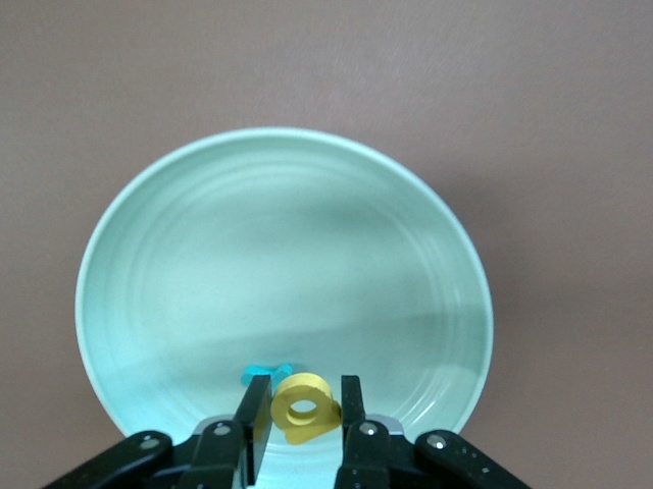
Pixel <464, 53> is at a depth of 6.9 inches.
Seen from the camera, pixel <462, 363> lies at a depth of 7.6 inches.
The distance separating pixel <139, 293> and pixel <462, 363> is roughly 6.5 inches.
From pixel <464, 53> to pixel <604, 464> it is 9.4 inches.
Pixel <358, 210> is at a depth of 7.4 inches.
In camera coordinates, pixel <623, 125> has a depth of 7.1 inches.
